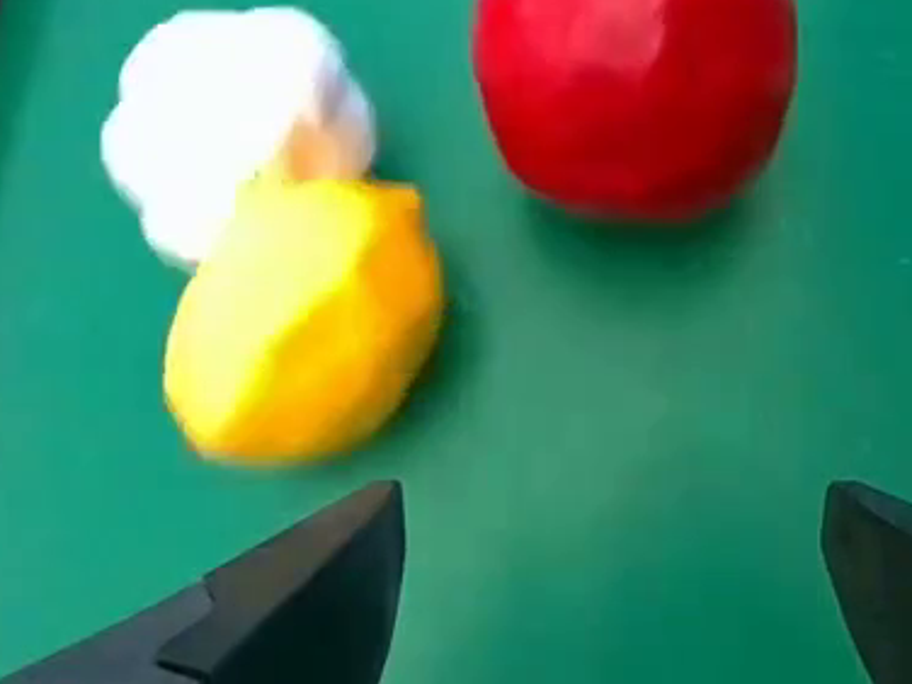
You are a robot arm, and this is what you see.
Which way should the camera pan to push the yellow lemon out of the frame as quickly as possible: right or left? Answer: right
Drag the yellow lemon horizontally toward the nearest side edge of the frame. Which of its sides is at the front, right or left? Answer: left
